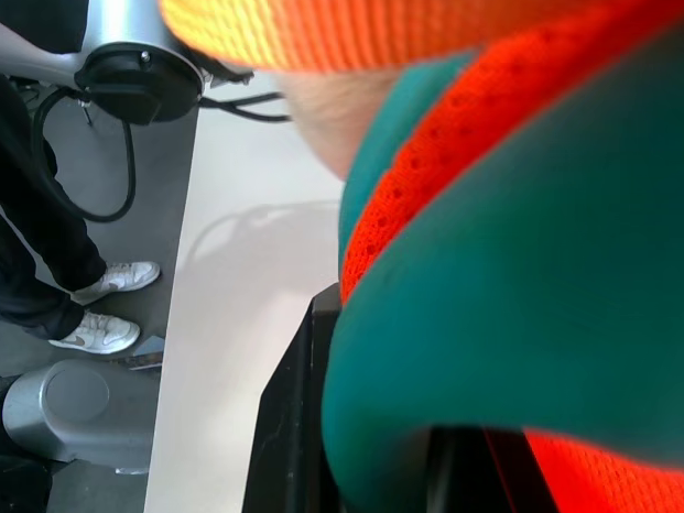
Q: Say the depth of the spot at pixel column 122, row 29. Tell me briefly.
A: Looks like 20.6 cm.
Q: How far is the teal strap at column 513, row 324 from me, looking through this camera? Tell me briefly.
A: About 5.0 cm.
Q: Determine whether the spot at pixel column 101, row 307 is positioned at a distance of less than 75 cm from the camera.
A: No.
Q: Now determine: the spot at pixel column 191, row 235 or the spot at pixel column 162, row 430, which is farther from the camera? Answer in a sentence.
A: It would be the spot at pixel column 191, row 235.
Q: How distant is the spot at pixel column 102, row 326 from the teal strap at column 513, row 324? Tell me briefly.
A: Roughly 107.1 cm.
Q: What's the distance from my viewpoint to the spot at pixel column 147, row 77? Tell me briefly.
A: Looks like 22.4 cm.
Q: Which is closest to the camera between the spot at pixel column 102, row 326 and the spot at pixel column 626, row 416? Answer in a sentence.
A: The closer one is the spot at pixel column 626, row 416.
